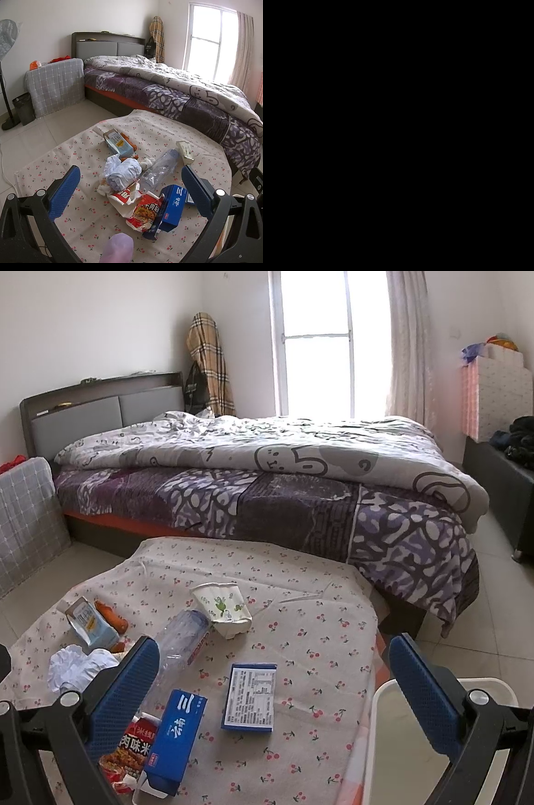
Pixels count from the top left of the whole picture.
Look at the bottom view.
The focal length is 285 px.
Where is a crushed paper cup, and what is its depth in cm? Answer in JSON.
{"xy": [222, 608], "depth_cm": 40.8}
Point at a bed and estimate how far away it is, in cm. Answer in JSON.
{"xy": [303, 495], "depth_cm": 62.8}
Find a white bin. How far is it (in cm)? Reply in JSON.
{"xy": [385, 761], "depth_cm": 26.5}
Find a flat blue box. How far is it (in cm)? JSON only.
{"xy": [250, 697], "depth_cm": 30.4}
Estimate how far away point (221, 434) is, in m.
1.363
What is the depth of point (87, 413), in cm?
141.0
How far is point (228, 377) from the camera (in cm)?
247.8
